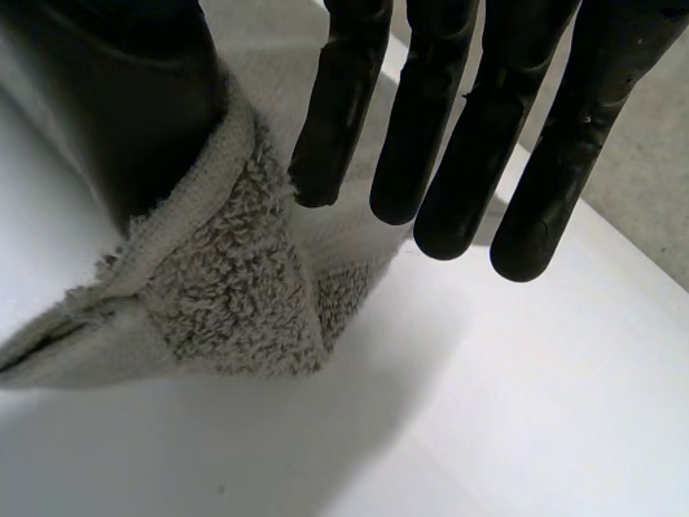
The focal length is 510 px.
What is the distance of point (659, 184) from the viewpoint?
0.581 meters

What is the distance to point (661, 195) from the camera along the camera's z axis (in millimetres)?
584

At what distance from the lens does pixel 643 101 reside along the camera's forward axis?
1.864ft

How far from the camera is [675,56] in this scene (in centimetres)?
54.1
